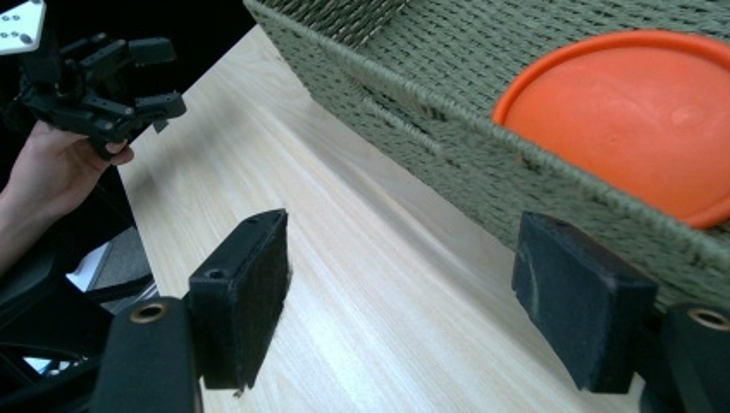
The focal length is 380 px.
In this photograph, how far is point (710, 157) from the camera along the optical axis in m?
0.204

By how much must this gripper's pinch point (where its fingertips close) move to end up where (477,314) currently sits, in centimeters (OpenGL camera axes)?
(6.1, -6.0, -11.9)

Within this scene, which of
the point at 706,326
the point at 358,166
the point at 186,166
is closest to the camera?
the point at 706,326

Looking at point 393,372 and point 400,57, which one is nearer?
point 393,372

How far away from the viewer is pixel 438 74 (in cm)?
33.7

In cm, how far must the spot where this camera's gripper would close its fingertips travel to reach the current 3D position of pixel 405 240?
16.8

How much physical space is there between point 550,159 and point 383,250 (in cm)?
16.7

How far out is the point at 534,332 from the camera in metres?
0.213

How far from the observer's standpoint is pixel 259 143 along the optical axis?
1.353 ft

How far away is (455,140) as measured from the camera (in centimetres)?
17.9

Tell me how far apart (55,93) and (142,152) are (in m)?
0.184

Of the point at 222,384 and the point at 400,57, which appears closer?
the point at 222,384

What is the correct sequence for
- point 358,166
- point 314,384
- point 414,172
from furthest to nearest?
point 358,166, point 414,172, point 314,384

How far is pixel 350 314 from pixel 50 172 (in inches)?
13.56

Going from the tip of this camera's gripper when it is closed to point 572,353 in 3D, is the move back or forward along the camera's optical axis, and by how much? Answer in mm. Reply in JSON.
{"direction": "back", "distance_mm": 35}

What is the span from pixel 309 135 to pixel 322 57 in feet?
0.442

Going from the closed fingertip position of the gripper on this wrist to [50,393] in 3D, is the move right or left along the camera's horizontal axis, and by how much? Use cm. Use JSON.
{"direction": "left", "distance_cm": 6.2}

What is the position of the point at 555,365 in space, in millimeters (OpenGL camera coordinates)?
(104, -87, -202)

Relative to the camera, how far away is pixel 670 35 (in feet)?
0.764

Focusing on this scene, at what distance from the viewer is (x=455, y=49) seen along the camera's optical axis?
34.4cm

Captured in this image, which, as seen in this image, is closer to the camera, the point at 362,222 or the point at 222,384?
the point at 222,384

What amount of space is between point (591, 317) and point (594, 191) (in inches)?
2.52

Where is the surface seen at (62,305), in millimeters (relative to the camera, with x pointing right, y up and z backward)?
(-366, -120, -450)

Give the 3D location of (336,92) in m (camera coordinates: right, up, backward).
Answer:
(-0.022, 0.091, -0.297)

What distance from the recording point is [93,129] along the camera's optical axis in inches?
13.82

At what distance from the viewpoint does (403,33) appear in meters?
0.384
